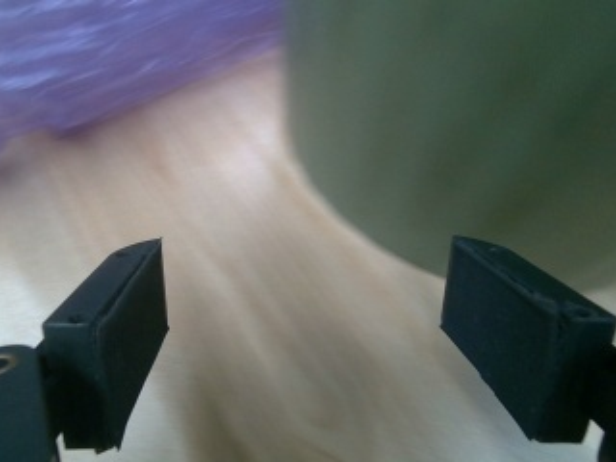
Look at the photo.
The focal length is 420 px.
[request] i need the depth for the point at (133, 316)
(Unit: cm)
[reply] 7.5 centimeters
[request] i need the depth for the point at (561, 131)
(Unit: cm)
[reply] 8.4 centimeters
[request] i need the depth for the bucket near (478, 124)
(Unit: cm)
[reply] 9.0 centimeters
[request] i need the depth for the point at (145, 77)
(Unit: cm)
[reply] 17.8 centimeters
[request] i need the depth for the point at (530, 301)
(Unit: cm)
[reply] 7.4 centimeters
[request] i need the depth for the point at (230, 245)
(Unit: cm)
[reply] 14.0 centimeters
